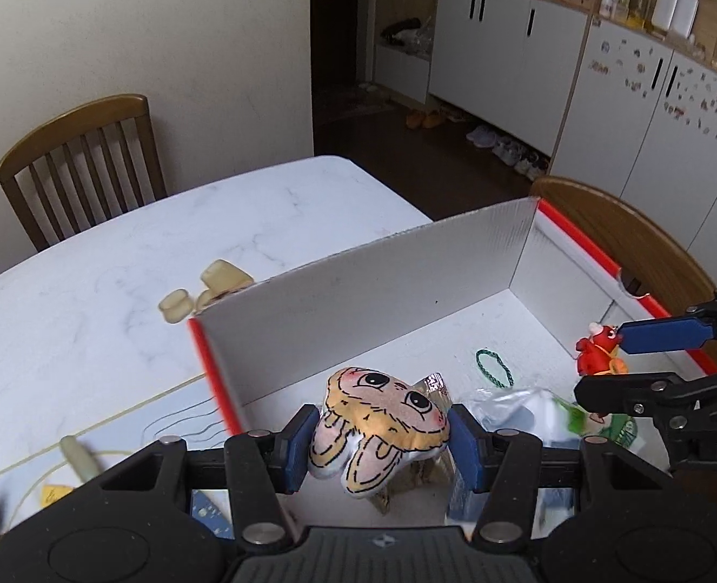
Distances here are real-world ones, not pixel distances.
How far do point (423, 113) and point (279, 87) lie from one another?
1.512 metres

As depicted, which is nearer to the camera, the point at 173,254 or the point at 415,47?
the point at 173,254

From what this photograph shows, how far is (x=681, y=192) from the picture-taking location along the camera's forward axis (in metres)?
1.246

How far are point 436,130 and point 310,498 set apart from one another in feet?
8.113

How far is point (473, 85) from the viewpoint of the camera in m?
2.033

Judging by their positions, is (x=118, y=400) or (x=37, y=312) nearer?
(x=118, y=400)

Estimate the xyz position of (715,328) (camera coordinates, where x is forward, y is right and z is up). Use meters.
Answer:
(0.140, 0.173, -0.015)

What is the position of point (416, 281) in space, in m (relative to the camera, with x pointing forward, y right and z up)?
(0.302, 0.043, 0.008)

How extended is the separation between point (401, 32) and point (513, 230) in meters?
2.732

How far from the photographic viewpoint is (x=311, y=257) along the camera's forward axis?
16.16 inches

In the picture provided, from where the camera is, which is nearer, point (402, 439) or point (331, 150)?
point (402, 439)

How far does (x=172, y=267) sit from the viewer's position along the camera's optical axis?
399 millimetres

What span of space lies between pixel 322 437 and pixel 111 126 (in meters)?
1.091

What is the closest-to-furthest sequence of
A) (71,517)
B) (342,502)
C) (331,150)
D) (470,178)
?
(71,517) < (342,502) < (470,178) < (331,150)

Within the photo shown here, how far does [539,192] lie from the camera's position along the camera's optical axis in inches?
20.81

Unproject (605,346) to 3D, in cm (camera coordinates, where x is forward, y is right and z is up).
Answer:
(17.0, 12.0, -2.6)

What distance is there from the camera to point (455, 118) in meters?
2.390

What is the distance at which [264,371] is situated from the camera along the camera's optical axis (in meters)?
0.277

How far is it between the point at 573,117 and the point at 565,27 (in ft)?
1.477

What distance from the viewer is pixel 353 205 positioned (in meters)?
0.474

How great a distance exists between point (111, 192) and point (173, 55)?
16.26 inches

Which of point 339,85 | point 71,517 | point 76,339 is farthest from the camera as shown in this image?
point 339,85

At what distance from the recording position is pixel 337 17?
242.8 cm
